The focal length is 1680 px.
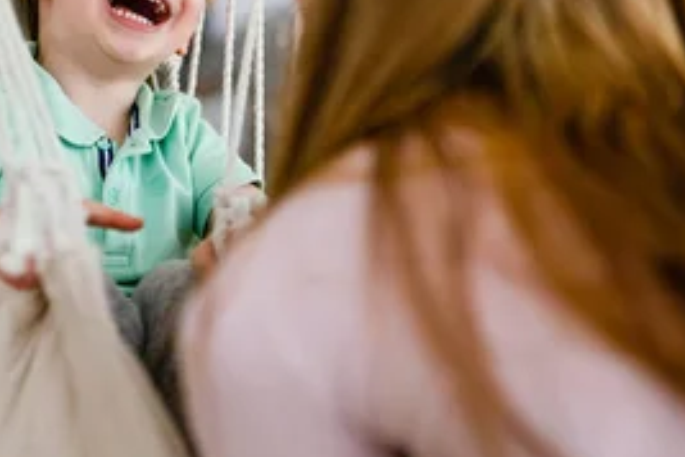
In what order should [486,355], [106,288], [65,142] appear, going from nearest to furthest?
[486,355]
[106,288]
[65,142]

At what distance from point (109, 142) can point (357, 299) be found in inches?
25.7

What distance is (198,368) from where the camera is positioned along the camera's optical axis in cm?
67

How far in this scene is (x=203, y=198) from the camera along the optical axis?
4.22ft

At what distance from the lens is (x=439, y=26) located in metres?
0.68

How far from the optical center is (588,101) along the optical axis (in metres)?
0.67

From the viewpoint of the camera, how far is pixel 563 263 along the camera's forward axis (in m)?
0.63

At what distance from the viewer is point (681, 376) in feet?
2.05

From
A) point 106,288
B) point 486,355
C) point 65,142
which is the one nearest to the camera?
point 486,355

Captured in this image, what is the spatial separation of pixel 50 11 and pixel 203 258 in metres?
0.32

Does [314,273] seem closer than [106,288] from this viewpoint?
Yes

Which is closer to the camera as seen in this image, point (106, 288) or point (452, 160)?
point (452, 160)

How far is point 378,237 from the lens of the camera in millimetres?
633

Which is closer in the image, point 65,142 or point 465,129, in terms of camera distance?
point 465,129

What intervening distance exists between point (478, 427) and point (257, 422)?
9 centimetres

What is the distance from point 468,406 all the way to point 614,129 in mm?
126

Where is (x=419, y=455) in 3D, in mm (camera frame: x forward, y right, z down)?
(672, 30, 90)

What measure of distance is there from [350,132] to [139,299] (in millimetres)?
319

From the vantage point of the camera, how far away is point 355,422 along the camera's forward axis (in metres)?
0.66

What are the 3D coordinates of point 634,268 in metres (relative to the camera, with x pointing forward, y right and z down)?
(0.63, 0.11, 0.01)

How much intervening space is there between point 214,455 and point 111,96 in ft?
2.06

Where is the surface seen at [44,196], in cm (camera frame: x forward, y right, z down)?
(81, -14, -2)

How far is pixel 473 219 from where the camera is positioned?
64 centimetres
